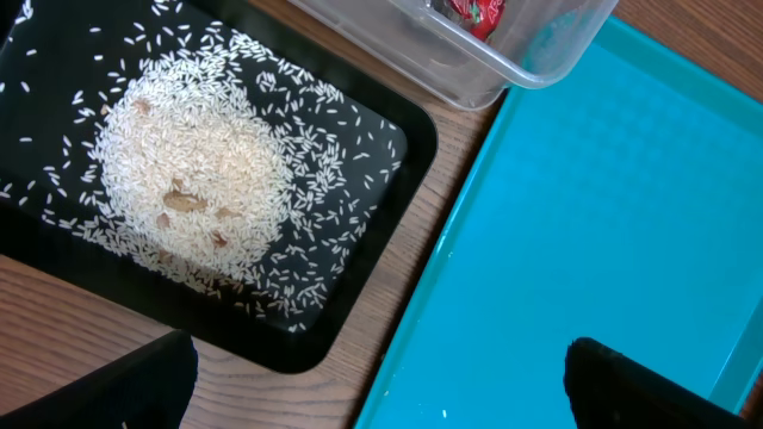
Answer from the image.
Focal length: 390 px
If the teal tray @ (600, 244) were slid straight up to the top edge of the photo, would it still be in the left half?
No.
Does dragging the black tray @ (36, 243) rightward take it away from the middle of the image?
No.
